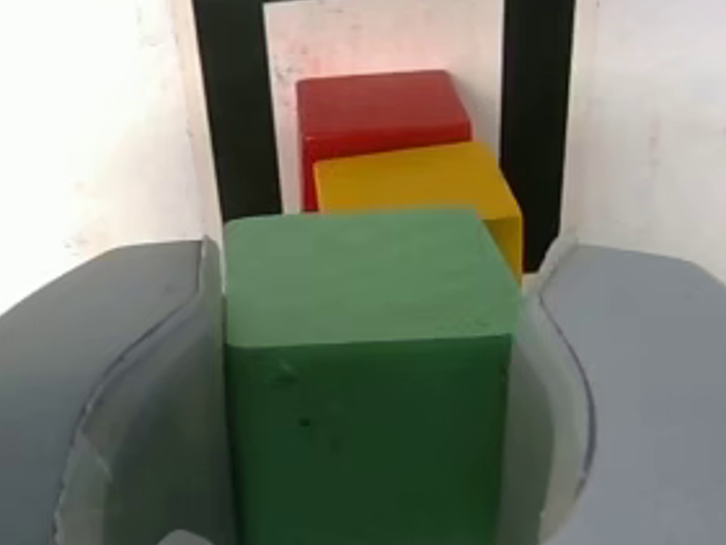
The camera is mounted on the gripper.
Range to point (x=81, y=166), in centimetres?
27.9 cm, roughly.
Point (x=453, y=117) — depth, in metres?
The depth is 0.247 m.
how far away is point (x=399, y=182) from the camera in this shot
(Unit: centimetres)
The camera is 22.7 cm from point (x=399, y=182).
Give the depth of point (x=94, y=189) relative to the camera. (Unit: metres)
It's roughly 0.283 m from the lens.
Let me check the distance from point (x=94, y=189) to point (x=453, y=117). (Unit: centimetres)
Somewhere around 10.5 cm.
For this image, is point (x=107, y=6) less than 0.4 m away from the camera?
yep
